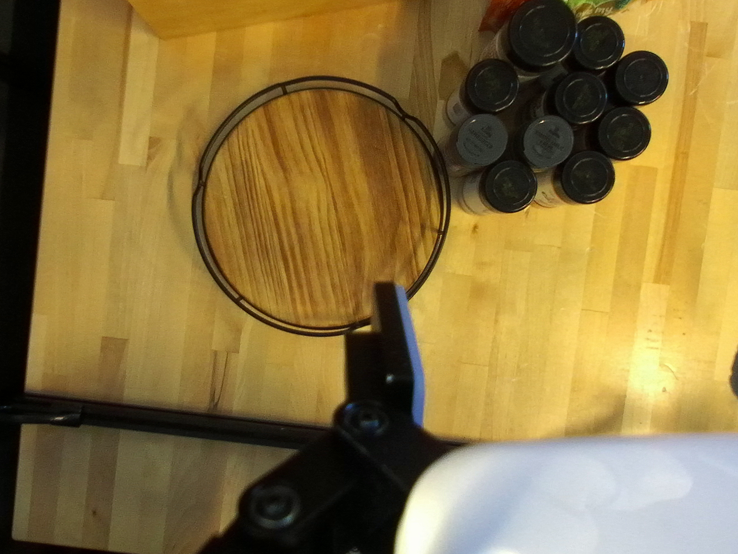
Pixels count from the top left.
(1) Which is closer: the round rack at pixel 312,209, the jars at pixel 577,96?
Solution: the jars
